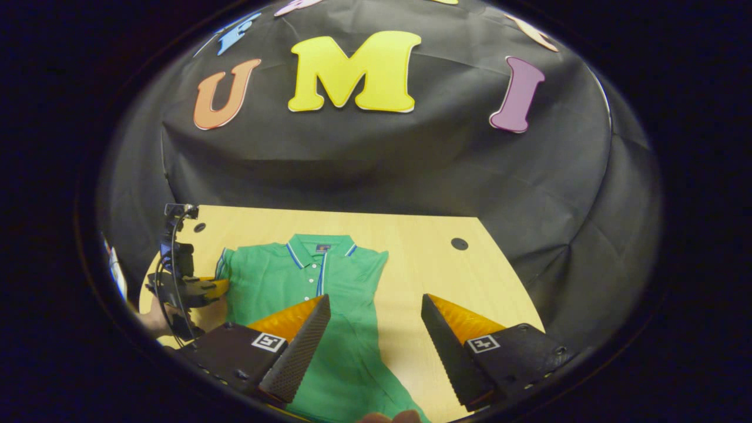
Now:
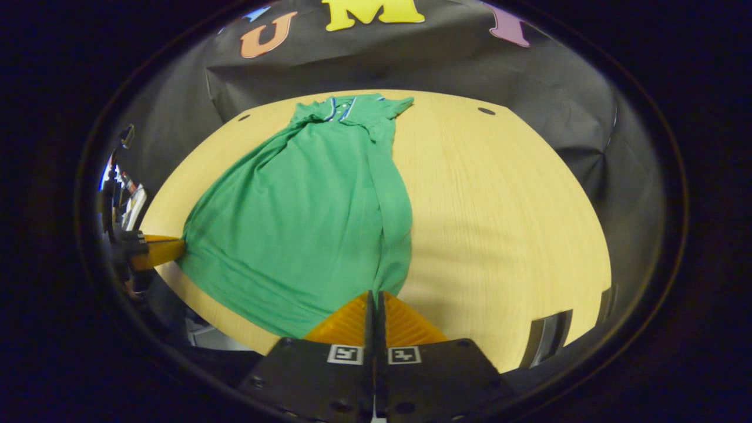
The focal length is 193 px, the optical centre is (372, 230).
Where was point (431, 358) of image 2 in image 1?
on the gripper
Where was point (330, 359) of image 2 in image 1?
on the gripper
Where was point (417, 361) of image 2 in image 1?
on the gripper
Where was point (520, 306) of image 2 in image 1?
out of view
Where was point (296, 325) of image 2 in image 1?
out of view
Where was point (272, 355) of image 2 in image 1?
on the gripper
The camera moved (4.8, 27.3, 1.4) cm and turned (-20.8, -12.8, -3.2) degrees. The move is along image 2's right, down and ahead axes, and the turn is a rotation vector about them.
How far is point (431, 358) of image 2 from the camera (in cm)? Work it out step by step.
Match in image 1: it moves with the camera, so can't triangulate
Depth by eye ~ 6.1 cm
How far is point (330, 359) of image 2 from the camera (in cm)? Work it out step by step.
Match in image 1: it moves with the camera, so can't triangulate
Depth by eye ~ 6.1 cm
